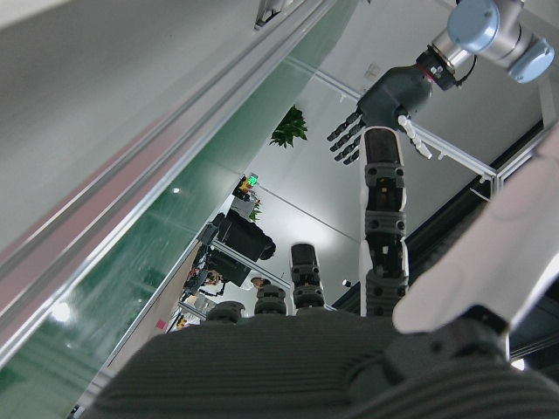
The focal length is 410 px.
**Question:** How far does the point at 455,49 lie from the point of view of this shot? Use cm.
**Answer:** 66.4 cm.

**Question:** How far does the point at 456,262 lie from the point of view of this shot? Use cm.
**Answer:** 9.6 cm.

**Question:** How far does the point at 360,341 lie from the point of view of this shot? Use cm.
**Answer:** 10.0 cm.

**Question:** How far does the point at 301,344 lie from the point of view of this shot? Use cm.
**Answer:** 9.8 cm.

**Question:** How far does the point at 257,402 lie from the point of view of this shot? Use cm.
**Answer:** 8.0 cm.

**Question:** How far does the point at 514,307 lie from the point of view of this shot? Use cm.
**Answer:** 8.8 cm.

